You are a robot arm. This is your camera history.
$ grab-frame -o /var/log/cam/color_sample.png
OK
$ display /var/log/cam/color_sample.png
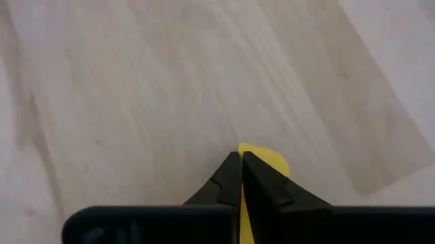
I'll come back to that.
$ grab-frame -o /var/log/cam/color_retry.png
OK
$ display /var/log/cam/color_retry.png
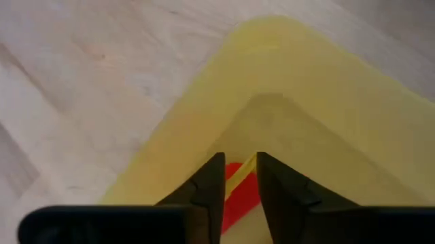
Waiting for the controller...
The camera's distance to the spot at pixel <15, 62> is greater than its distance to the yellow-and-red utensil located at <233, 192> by 63 millimetres.
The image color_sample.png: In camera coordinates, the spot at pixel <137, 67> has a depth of 106 millimetres.
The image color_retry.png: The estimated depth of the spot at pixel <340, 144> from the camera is 139 millimetres.
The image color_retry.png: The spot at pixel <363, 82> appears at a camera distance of 143 millimetres.
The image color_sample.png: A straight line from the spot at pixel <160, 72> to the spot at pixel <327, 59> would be 89 millimetres long.
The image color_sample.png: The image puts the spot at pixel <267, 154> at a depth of 108 millimetres.
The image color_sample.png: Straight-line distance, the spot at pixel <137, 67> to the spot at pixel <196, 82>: 30 millimetres.
